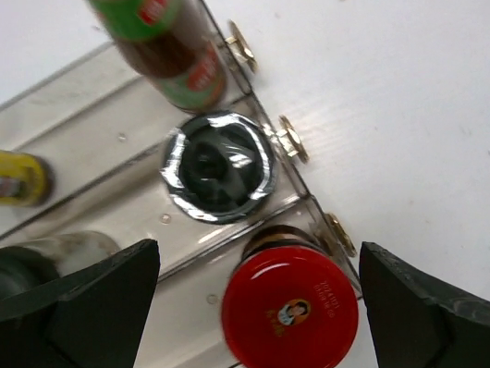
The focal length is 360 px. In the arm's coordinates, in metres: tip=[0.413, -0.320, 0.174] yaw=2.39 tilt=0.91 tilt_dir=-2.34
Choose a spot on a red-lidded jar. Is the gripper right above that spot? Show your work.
Red-lidded jar: at (290, 315)
Going straight down, the gripper lands at: (258, 242)
Gap right in the image ≈ 0.017 m
Gap up in the image ≈ -0.034 m
Image right, in the arm's axes = (cos(yaw), sin(yaw)) = (cos(2.39), sin(2.39)) = (-0.731, 0.683)
Image up, in the arm's axes = (-sin(yaw), cos(yaw)) = (-0.683, -0.731)
Move = gap right * image right + gap up * image up = 0.017 * (-0.731, 0.683) + (-0.034) * (-0.683, -0.731) = (0.011, 0.036) m
Goal = tip + move = (0.413, -0.320) + (0.011, 0.036) = (0.424, -0.284) m
Distance to move = sqrt(0.011^2 + 0.036^2) = 0.038 m
Lined up (within 0.02 m)? 0.038 >= 0.02, so no
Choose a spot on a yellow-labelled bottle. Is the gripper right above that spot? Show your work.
Yellow-labelled bottle: at (15, 178)
Going straight down, the gripper lands at: (258, 242)
Gap right in the image ≈ -0.178 m
Gap up in the image ≈ 0.041 m
Image right, in the arm's axes = (cos(yaw), sin(yaw)) = (cos(2.39), sin(2.39)) = (-0.731, 0.683)
Image up, in the arm's axes = (-sin(yaw), cos(yaw)) = (-0.683, -0.731)
Move = gap right * image right + gap up * image up = -0.178 * (-0.731, 0.683) + 0.041 * (-0.683, -0.731) = (0.102, -0.152) m
Goal = tip + move = (0.413, -0.320) + (0.102, -0.152) = (0.515, -0.472) m
Distance to move = sqrt(0.102^2 + (-0.152)^2) = 0.183 m
Lined up (within 0.02 m)? 0.183 >= 0.02, so no
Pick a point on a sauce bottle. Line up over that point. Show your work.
Sauce bottle: at (154, 24)
Going straight down, the gripper lands at: (258, 242)
Gap right in the image ≈ -0.048 m
Gap up in the image ≈ 0.103 m
Image right, in the arm's axes = (cos(yaw), sin(yaw)) = (cos(2.39), sin(2.39)) = (-0.731, 0.683)
Image up, in the arm's axes = (-sin(yaw), cos(yaw)) = (-0.683, -0.731)
Move = gap right * image right + gap up * image up = -0.048 * (-0.731, 0.683) + 0.103 * (-0.683, -0.731) = (-0.035, -0.108) m
Goal = tip + move = (0.413, -0.320) + (-0.035, -0.108) = (0.378, -0.428) m
Distance to move = sqrt((-0.035)^2 + (-0.108)^2) = 0.114 m
Lined up to begin with (within 0.02 m)? 0.114 >= 0.02, so no
